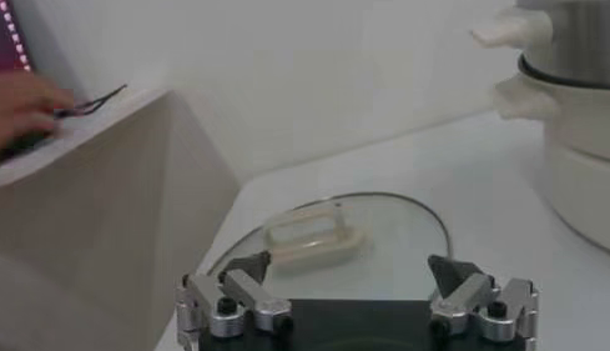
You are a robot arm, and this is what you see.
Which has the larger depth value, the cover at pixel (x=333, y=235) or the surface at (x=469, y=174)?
the surface at (x=469, y=174)
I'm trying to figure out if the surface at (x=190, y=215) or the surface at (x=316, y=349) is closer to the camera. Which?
the surface at (x=316, y=349)
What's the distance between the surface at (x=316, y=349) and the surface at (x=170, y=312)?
0.867 metres
